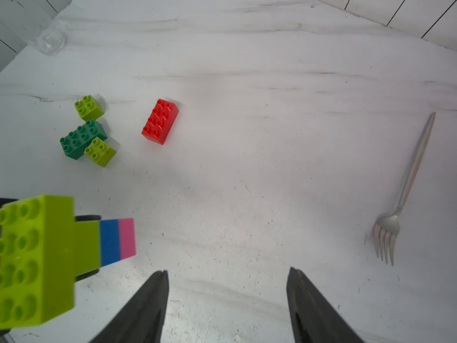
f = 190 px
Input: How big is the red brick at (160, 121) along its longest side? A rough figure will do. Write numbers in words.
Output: Seven centimetres
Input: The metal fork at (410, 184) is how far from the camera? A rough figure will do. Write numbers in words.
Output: Twenty-six centimetres
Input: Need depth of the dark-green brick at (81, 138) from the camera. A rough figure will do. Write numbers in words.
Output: Thirty-one centimetres
